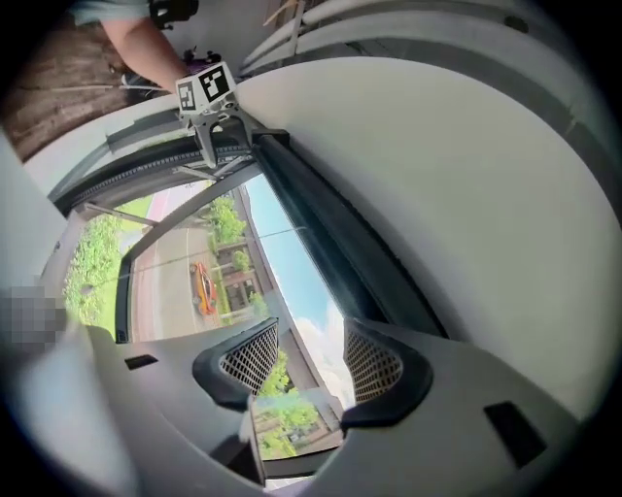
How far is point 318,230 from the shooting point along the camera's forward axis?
255 mm

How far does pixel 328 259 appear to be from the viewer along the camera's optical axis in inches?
8.95

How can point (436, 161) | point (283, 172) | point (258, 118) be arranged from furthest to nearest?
point (258, 118) → point (283, 172) → point (436, 161)

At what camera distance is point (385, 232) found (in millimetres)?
280

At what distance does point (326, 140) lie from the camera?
34.2 centimetres

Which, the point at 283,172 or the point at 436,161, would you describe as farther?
the point at 283,172

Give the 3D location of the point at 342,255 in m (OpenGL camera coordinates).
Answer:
(0.052, -0.014, -0.227)

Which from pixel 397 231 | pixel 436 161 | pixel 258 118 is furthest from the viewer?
pixel 258 118

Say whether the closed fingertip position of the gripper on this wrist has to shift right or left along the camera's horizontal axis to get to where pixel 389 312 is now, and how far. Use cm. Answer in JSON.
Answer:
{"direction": "right", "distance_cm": 10.6}

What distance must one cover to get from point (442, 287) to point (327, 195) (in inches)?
10.47

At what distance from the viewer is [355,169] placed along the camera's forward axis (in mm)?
297

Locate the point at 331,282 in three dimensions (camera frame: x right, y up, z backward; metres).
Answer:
(0.034, -0.055, -0.216)

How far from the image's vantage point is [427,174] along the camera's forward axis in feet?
0.576

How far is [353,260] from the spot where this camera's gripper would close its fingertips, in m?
0.134

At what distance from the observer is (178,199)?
1.344 feet

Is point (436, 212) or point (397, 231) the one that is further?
point (397, 231)

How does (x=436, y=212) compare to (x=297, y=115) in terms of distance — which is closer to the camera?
(x=436, y=212)

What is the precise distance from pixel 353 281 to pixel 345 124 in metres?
0.333

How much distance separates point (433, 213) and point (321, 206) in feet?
0.621

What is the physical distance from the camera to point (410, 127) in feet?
0.544

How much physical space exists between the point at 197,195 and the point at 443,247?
0.683m

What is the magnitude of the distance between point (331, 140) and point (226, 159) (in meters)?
0.332

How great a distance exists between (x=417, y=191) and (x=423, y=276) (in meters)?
0.148

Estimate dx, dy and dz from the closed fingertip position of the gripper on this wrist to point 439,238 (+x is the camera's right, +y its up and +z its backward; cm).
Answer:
(21.1, 6.6, -8.0)

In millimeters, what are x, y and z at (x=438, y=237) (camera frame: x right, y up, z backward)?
(203, 15, -188)

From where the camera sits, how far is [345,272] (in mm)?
214
